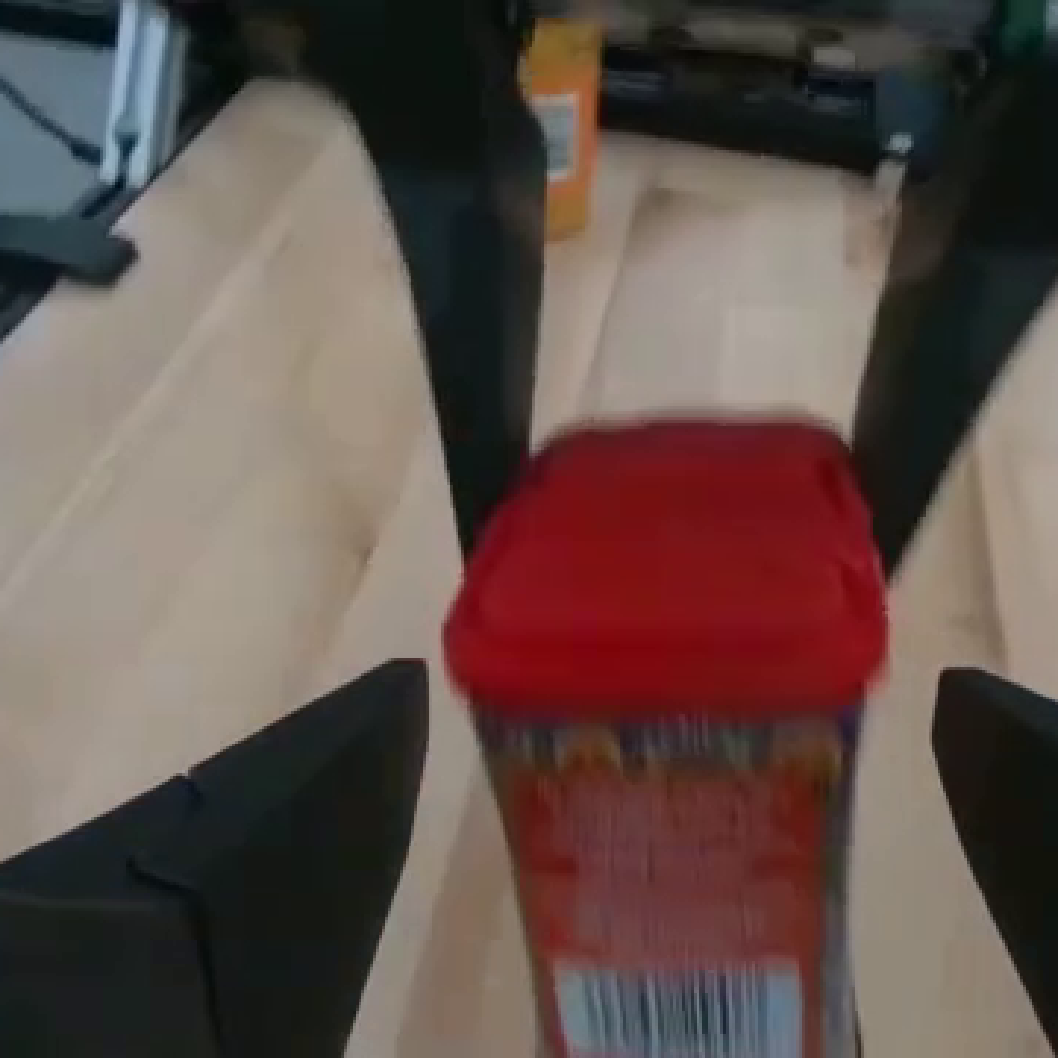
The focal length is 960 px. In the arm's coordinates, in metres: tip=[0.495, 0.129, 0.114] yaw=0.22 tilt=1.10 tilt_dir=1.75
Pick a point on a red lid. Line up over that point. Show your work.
Red lid: at (668, 592)
Where the gripper would land: (706, 696)
Offset right in the picture ≈ -0.007 m
Offset up in the picture ≈ 0.003 m
Picture right, in the arm's axes = (cos(yaw), sin(yaw)) = (cos(0.22), sin(0.22)) = (0.976, 0.218)
Picture up, in the arm's axes = (-sin(yaw), cos(yaw)) = (-0.218, 0.976)
Move = offset right × picture right + offset up × picture up = -0.007 × (0.976, 0.218) + 0.003 × (-0.218, 0.976) = (-0.007, 0.001) m
Target = tip + move = (0.495, 0.129) + (-0.007, 0.001) = (0.488, 0.130) m
Distance to move = √((-0.007)² + 0.001²) = 0.007 m
Already lined up (within 0.02 m)? 0.007 < 0.02, so yes
